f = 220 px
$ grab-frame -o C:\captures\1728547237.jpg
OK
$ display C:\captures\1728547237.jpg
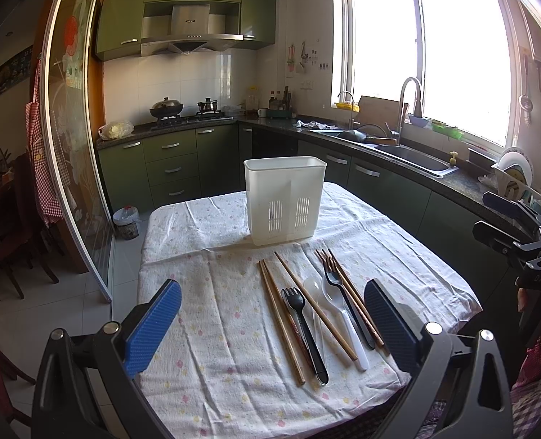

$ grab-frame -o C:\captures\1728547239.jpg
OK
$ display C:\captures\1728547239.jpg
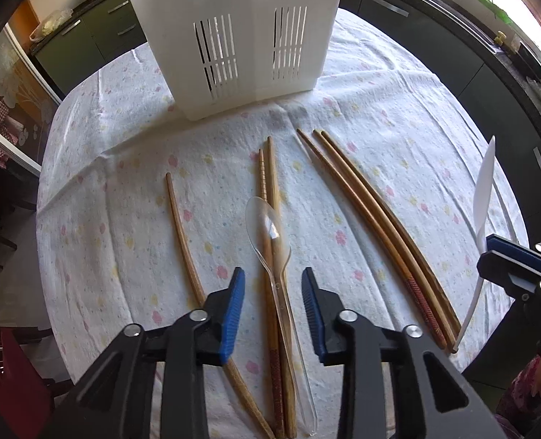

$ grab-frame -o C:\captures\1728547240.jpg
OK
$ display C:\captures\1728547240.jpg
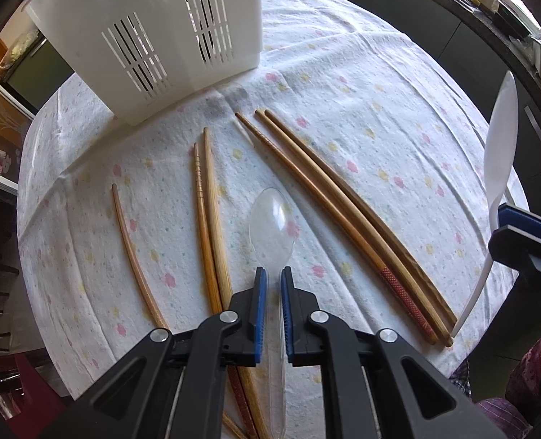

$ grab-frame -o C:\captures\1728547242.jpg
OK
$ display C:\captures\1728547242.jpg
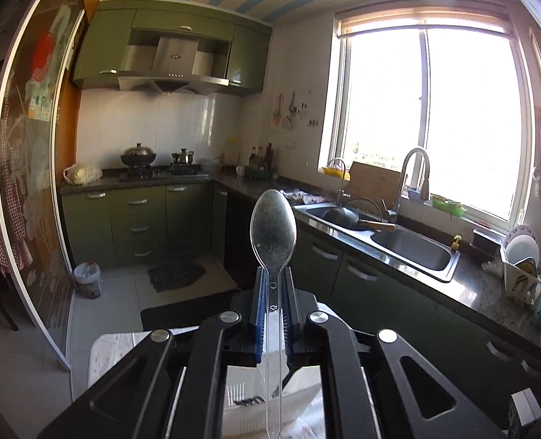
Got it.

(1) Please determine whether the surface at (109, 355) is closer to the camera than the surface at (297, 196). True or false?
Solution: true
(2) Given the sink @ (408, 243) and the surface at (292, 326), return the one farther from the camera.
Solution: the sink @ (408, 243)
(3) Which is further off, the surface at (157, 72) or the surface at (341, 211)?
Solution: the surface at (157, 72)
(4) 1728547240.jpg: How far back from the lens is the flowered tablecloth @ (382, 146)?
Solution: 148 millimetres
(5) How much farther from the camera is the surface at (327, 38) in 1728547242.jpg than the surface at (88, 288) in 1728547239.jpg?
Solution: 1152 millimetres
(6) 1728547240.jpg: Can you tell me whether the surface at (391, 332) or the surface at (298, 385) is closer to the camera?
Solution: the surface at (391, 332)
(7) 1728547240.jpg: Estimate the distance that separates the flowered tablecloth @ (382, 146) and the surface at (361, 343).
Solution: 140 millimetres
